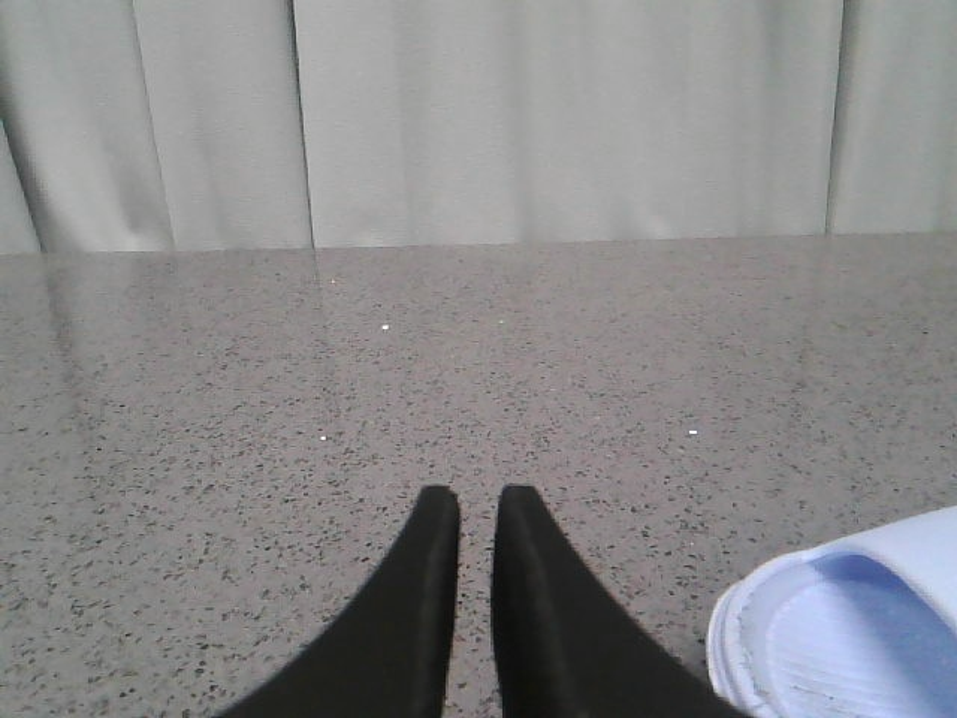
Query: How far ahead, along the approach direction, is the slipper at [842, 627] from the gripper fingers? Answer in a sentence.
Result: Only counting the approach direction, the slipper at [842, 627] is forward of the fingertip plane by 2.4 in.
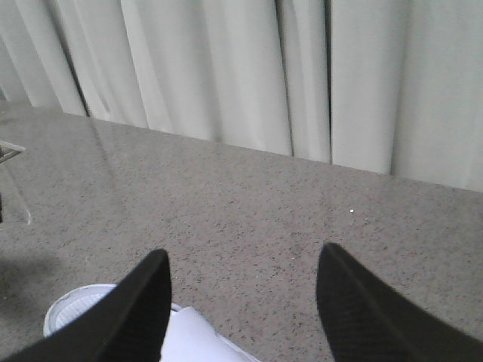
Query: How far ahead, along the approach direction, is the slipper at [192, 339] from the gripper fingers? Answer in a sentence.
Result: Only counting the approach direction, the slipper at [192, 339] is forward of the fingertip plane by 4.8 in.
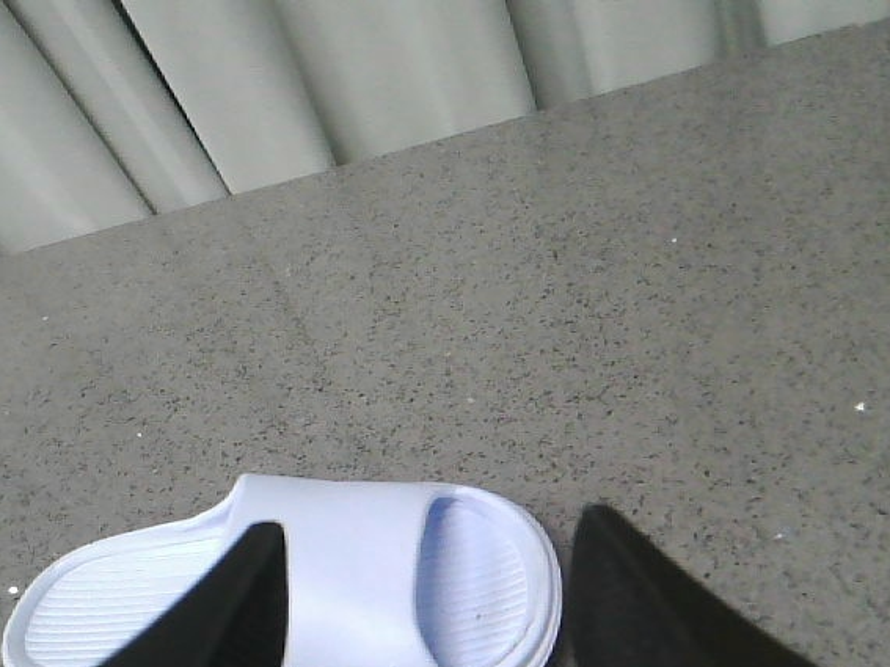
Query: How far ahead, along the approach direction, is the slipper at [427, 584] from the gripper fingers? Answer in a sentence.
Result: Only counting the approach direction, the slipper at [427, 584] is forward of the fingertip plane by 5.6 in.
